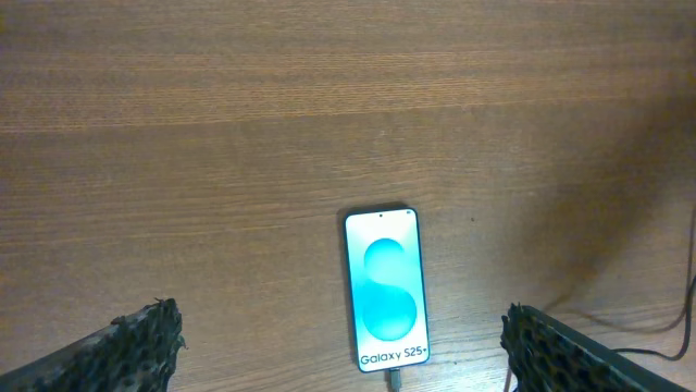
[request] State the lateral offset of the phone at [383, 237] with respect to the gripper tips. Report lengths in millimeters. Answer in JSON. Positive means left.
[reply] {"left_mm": -35}
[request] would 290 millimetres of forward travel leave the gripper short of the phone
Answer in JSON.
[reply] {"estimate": false}
